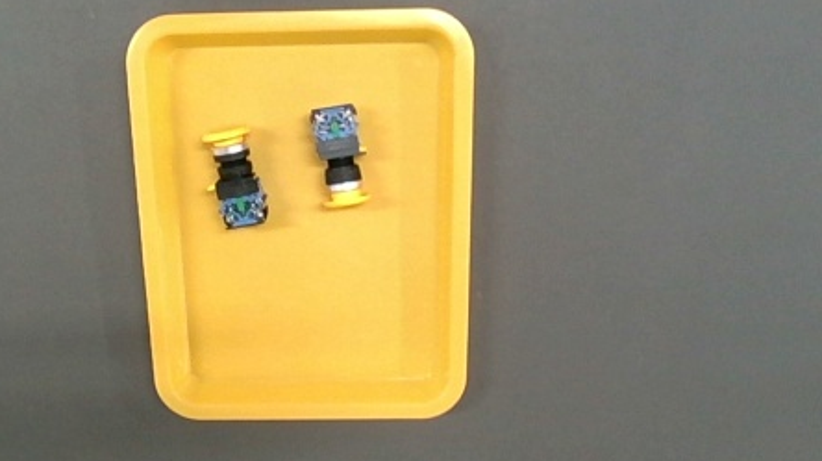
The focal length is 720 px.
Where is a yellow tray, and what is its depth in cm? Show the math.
Location: (304, 398)
Edge pixels: (300, 12), (300, 419)
Size in pixels = 419 - 12 = 407 px
Real size: about 33.3 cm
Depth = focal length * real size / size in pixels = 720 * 33.3 / 407 = 58.9 cm
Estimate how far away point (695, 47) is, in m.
0.555
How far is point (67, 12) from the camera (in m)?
0.568
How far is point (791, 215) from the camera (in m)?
0.583
